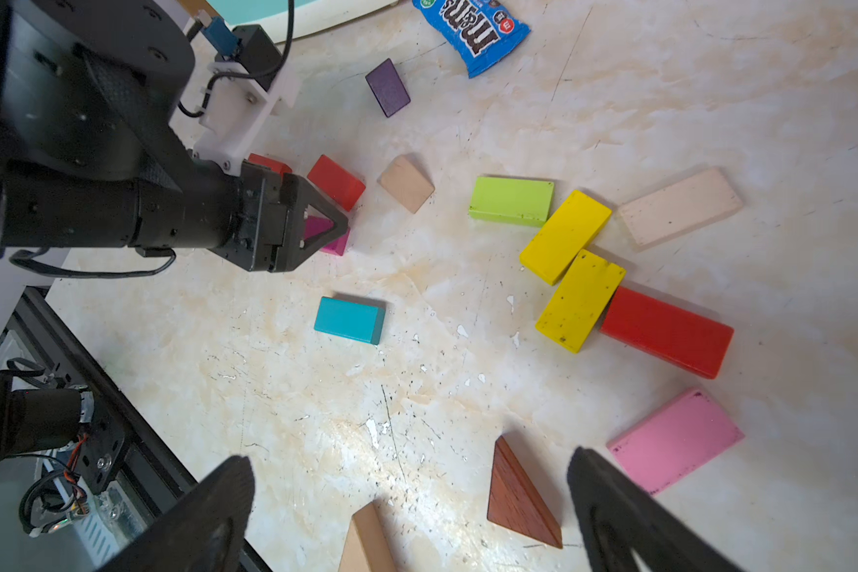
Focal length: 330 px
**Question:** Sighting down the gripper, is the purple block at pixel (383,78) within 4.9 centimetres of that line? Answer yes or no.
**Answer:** no

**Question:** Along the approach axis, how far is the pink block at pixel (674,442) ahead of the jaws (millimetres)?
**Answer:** 67

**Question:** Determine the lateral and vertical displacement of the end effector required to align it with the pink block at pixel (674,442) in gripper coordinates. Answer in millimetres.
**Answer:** 148 to the right; 70 down

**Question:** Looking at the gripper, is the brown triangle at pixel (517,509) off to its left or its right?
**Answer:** right

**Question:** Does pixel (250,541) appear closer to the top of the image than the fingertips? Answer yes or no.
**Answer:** no

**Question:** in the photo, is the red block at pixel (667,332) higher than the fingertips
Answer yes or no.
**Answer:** yes

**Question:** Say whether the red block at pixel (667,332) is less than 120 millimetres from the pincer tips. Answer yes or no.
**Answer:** no

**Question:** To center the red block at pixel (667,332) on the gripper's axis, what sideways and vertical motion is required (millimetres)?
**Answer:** 155 to the right; 26 down

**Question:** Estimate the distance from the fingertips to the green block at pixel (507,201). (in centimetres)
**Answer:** 21.0

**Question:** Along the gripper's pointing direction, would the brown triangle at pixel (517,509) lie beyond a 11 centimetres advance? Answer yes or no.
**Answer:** no

